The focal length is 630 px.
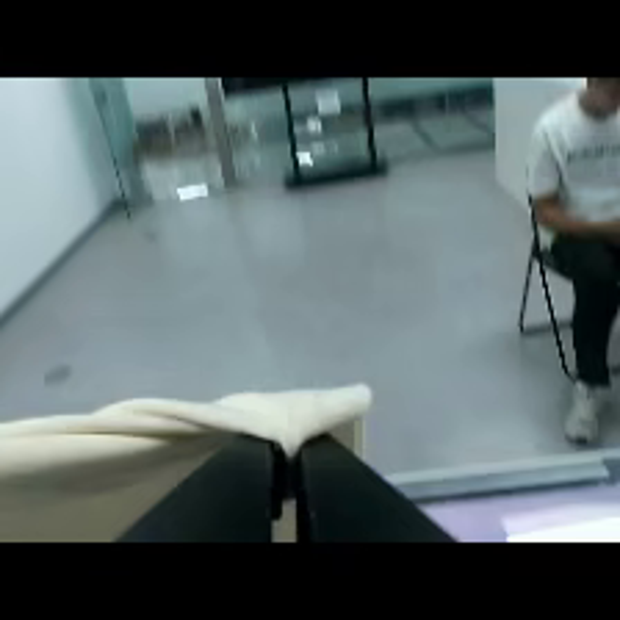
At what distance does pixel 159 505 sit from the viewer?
0.109 m

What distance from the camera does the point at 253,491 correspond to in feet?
0.384

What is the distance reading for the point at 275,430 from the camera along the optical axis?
0.150 m

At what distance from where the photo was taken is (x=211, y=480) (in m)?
0.120

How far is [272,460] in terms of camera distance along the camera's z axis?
5.33 inches

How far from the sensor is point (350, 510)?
108 millimetres

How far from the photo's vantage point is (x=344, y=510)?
0.109m

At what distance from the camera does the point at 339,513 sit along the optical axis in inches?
4.25
